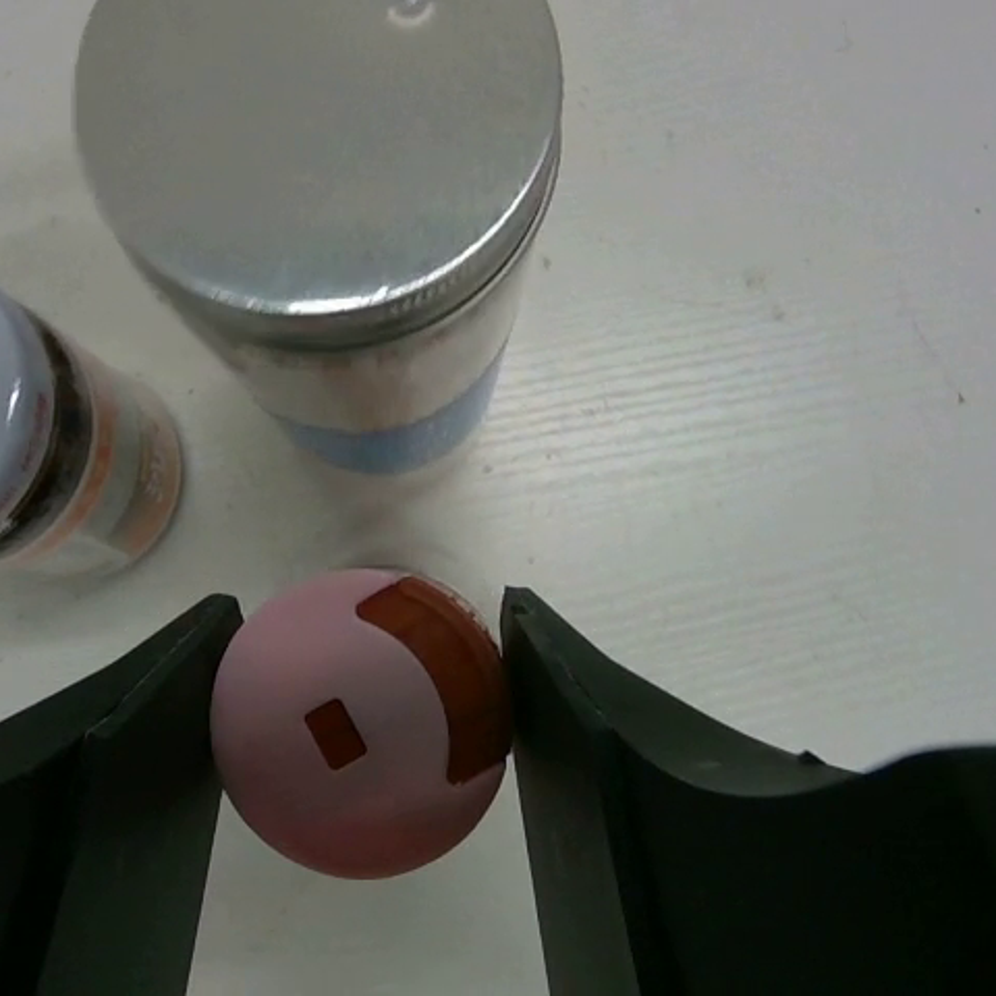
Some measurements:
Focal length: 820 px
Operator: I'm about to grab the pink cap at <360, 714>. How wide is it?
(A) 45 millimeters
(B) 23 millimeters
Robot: (A)
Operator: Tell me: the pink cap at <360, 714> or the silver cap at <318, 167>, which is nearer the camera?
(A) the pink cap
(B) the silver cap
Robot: (B)
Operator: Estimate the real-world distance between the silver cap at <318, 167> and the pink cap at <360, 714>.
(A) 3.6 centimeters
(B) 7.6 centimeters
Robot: (B)
